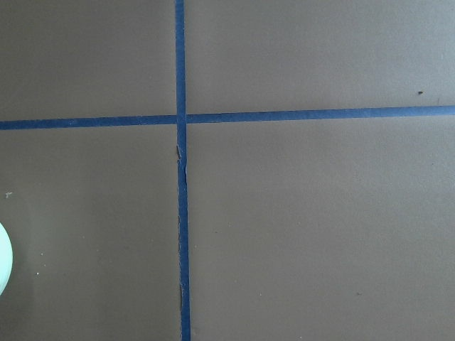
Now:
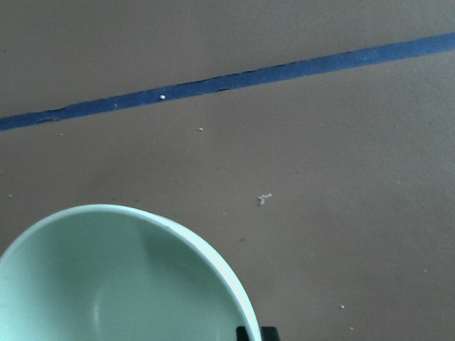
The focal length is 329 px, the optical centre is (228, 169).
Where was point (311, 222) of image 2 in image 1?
[32, 209]
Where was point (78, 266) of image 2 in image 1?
out of view
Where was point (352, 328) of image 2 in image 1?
[46, 266]
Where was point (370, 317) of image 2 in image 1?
[56, 261]
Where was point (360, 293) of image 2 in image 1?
[52, 248]
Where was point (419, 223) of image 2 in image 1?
[85, 213]
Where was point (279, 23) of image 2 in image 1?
[28, 96]
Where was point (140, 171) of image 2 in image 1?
out of view
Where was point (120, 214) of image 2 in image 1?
out of view
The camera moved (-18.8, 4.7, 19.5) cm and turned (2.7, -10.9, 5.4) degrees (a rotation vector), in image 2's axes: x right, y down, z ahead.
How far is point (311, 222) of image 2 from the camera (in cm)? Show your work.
Match in image 1: (32, 209)
Lens distortion: small
With the camera's turn undone = (32, 209) rotated by (-2.7, 10.9, -5.4) degrees = (113, 235)
Parallax in x = 113 - 311 = -198 px
Pixels from centre = 113 - 228 = -115 px
Depth = (focal length × move right - pixels from centre × move ahead) / parallax = (329 × (-18.8) - (-115) × 19.5) / (-198) = (-6185.2 - (-2242.5)) / (-198) = -3942.7 / (-198) = 19.9 cm
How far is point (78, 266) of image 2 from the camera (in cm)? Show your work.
Match in image 1: out of view, so can't triangulate
Depth by eye ≈ 18.9 cm
